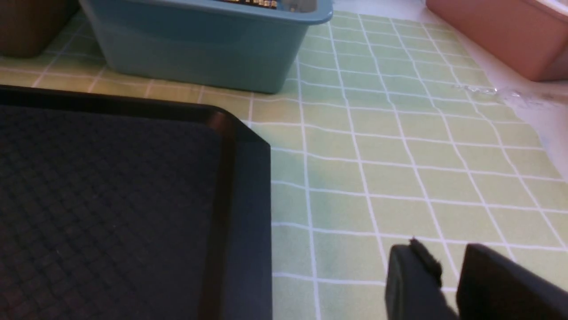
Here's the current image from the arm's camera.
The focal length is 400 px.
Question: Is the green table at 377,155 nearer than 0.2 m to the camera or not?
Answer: Nope.

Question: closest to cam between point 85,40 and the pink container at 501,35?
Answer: Point 85,40 is in front.

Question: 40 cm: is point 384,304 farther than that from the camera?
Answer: Nope.

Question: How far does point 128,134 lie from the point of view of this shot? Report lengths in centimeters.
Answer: It's about 30.5 cm away.

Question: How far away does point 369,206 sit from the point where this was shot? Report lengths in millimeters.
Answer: Depth: 284 mm.

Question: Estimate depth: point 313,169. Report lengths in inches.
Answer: The camera is 12.1 in from point 313,169.

